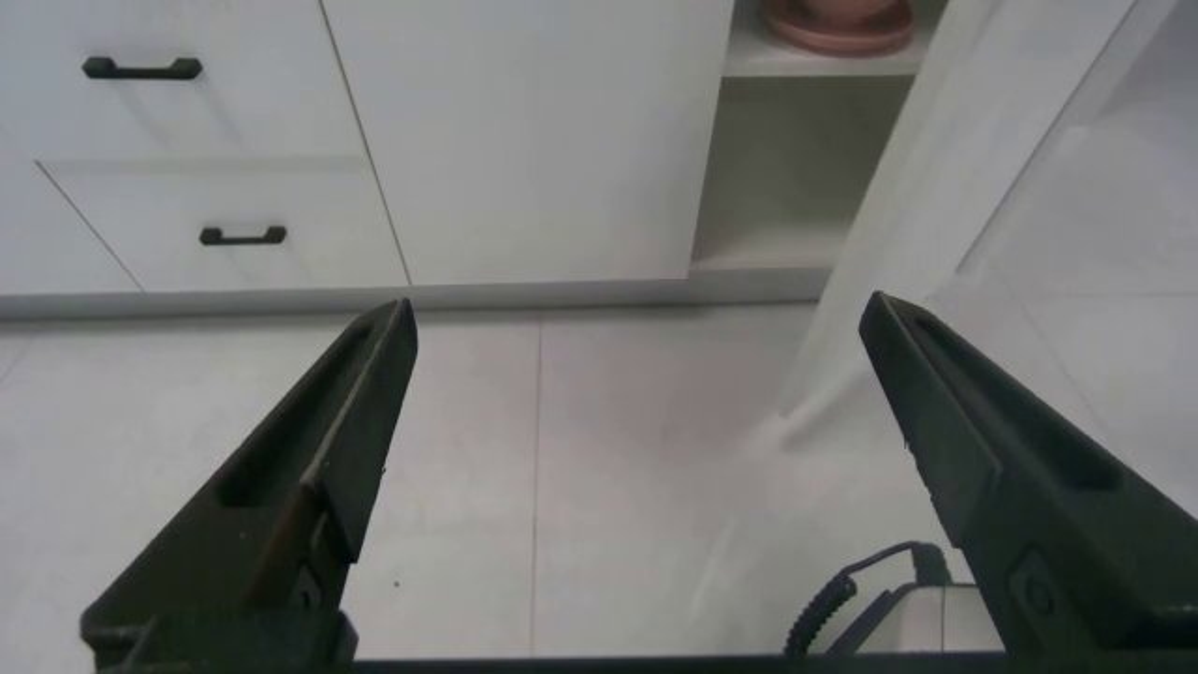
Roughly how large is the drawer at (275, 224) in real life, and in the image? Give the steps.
Physical size: about 36.1 cm
Edges: (95, 228), (387, 223)
Size in the image = sqrt((387 - 95)^2 + (228 - 223)^2) = 292 px
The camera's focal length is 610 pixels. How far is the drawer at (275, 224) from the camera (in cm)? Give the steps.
Depth = focal length * physical size / size in the image = 610 * 36.1 / 292 = 75.4 cm
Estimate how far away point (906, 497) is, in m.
0.796
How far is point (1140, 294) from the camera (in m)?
1.082
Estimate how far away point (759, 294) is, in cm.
98.1
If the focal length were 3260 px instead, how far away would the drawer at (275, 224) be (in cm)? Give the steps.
Depth = focal length * physical size / size in the image = 3260 * 36.1 / 292 = 403.0 cm
